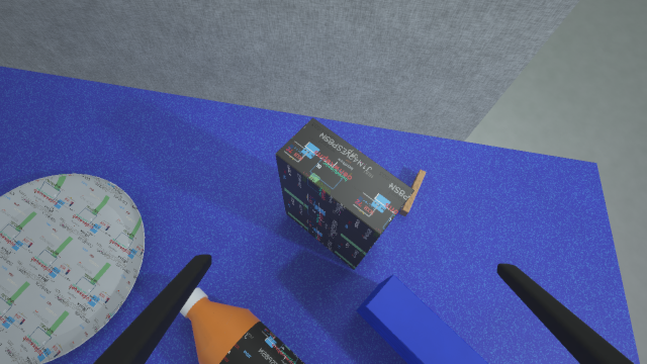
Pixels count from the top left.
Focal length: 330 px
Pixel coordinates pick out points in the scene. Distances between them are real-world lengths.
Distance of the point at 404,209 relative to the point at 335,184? Approximately 18.3 centimetres.
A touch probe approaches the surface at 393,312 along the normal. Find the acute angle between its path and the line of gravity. Approximately 0°.
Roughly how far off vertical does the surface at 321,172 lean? Approximately 90°.
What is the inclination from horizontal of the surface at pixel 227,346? Approximately 0°.
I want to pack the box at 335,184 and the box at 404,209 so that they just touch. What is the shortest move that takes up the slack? Approximately 4.8 centimetres.
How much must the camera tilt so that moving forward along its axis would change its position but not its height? Approximately 65°.
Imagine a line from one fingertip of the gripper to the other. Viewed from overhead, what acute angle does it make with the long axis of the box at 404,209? Approximately 64°.
